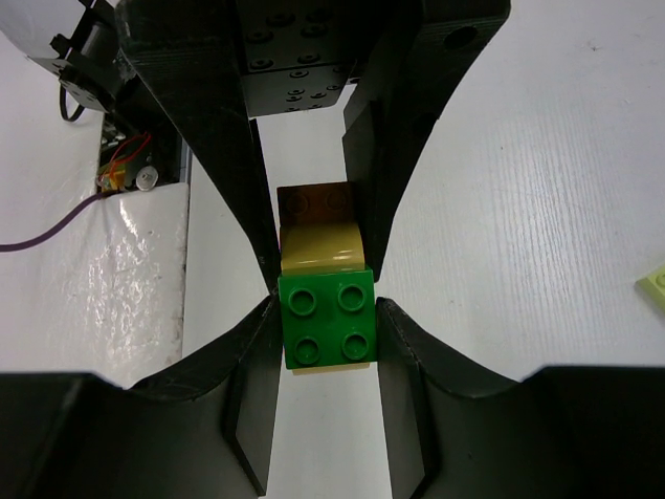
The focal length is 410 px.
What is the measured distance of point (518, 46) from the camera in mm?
386

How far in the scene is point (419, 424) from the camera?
6.8cm

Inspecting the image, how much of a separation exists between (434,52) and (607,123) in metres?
0.33

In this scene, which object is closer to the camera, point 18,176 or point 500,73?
point 500,73

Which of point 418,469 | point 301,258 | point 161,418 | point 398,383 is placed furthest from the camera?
point 301,258

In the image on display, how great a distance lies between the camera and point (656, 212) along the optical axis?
12.61 inches

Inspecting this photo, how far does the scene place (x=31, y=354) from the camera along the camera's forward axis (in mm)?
455

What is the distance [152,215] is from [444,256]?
317 millimetres

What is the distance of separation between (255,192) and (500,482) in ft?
0.35

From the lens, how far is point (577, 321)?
317mm

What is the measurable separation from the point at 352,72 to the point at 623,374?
0.416ft

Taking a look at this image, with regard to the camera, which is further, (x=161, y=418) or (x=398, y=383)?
(x=398, y=383)

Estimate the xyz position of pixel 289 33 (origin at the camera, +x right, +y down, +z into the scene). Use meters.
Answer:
(-0.011, -0.055, 0.104)

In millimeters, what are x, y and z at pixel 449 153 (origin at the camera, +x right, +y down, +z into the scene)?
(108, -88, 379)

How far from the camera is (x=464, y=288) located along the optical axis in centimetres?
34.6

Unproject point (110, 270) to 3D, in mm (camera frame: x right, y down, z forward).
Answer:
(-247, 24, 454)

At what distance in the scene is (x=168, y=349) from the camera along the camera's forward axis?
0.41 m

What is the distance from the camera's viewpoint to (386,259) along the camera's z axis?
0.37m

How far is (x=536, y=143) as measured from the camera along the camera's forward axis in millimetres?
359

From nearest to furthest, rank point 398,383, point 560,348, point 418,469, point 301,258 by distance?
point 418,469
point 398,383
point 301,258
point 560,348

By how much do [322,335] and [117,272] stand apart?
1.286 ft

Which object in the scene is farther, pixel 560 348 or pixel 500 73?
pixel 500 73

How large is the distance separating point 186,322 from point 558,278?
1.116 feet
